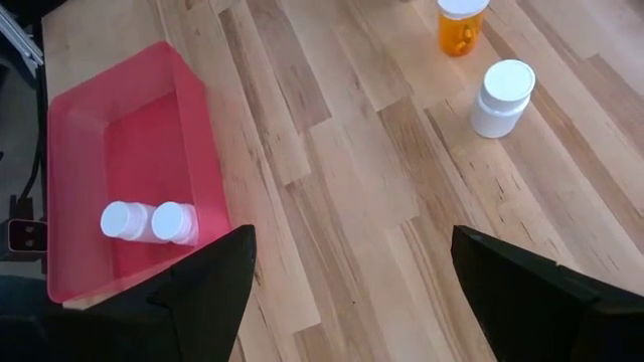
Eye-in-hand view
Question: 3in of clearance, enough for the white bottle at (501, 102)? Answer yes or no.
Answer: yes

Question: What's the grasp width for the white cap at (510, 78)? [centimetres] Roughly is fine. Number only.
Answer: 4

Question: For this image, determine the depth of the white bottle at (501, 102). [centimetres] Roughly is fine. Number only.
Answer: 25

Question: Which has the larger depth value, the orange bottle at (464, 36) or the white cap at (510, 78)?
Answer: orange bottle

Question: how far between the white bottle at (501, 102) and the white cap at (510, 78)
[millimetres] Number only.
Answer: 18

